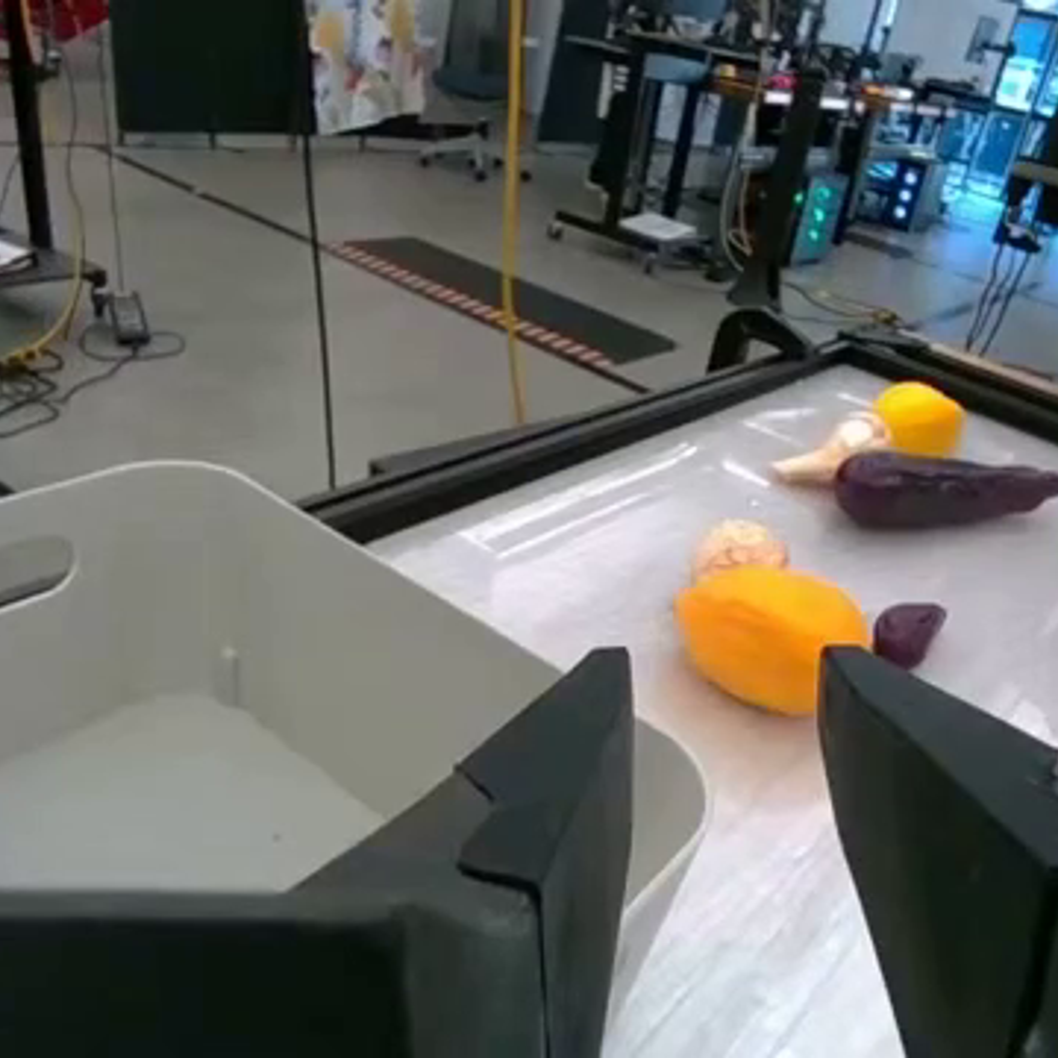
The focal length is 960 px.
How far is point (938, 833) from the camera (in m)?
0.07
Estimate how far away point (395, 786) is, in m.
0.27
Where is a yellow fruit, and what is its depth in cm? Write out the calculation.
Pixel: (759, 615)
Endpoints: (721, 685), (807, 577)
Size in the image = √((807 − 721)² + (685 − 577)²) = 138 px
Physical size ≈ 5.2 cm
Depth = focal length × physical size / size in the image = 960 × 5.2 / 138 = 36.2 cm
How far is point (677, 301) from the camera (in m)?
4.10
